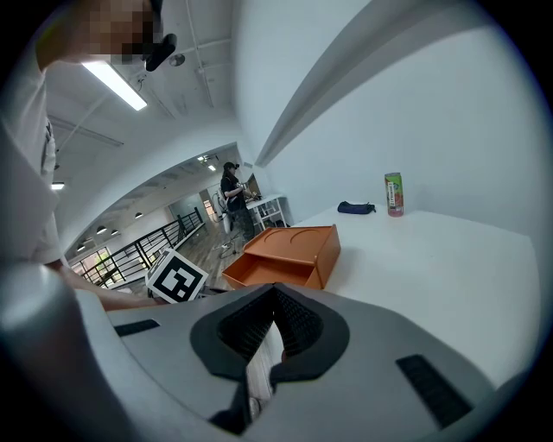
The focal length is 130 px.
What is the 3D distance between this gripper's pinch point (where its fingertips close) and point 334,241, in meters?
0.25

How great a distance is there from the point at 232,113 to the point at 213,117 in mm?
419

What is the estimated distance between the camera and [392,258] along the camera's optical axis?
0.23 m

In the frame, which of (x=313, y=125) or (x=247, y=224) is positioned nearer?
(x=313, y=125)

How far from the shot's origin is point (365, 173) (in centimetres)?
63.0

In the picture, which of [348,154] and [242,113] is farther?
[242,113]

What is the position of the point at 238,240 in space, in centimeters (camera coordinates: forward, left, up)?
(297.0, 88.9, -51.1)

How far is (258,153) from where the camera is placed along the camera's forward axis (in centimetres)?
198.2

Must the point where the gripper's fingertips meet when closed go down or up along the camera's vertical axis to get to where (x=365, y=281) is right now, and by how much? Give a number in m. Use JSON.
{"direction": "down", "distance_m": 0.075}

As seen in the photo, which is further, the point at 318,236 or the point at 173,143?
the point at 173,143

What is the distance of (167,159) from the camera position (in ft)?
7.15

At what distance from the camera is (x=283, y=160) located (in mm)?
1614

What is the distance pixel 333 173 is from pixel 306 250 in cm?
80.7

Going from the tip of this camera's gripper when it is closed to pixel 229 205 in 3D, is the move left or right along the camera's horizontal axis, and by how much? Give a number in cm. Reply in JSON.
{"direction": "left", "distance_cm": 74.0}

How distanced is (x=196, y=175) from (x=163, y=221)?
2101 mm

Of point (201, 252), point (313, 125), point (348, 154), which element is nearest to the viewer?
point (348, 154)

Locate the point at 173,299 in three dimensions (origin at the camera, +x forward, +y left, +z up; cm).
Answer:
(13.0, 13.7, -10.7)

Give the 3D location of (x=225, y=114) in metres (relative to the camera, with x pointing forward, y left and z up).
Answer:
(2.365, 1.123, 2.348)

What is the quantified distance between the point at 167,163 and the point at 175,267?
3245 mm

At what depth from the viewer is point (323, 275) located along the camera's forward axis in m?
0.25

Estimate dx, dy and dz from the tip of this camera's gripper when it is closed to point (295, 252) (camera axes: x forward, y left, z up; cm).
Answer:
(18.1, -5.0, -2.4)

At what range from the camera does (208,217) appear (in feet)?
13.91

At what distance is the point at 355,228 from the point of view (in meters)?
0.41

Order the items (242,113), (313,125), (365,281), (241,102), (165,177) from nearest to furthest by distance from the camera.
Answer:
(365,281) < (313,125) < (241,102) < (242,113) < (165,177)

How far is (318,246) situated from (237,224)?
205.3 centimetres

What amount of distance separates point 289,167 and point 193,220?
4.29 m

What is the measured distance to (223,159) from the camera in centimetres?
416.0
